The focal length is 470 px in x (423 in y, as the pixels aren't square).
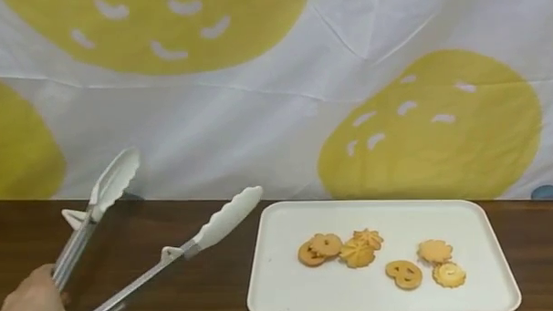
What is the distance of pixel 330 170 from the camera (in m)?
0.639

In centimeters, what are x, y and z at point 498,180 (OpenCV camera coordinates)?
(31.7, 3.6, 63.4)

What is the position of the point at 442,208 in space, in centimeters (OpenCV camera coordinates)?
(22.6, 7.7, 61.6)

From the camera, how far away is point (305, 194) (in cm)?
66.7

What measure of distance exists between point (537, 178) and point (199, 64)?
48.0 cm

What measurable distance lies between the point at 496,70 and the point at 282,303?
38.7cm

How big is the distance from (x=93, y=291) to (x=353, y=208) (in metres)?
0.325

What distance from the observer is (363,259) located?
0.545 metres

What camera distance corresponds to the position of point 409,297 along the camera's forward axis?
0.490 m

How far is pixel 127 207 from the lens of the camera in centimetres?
69.9

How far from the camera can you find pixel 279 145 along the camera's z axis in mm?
616

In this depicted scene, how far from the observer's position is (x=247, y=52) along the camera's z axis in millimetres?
563

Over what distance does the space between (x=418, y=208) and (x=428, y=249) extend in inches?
3.45

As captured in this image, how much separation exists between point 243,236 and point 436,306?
25.5cm

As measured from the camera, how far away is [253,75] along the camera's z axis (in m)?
0.573

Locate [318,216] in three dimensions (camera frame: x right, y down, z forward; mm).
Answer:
(54, 90, 622)

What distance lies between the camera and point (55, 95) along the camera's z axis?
593 millimetres

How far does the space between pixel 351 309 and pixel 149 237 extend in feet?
0.975
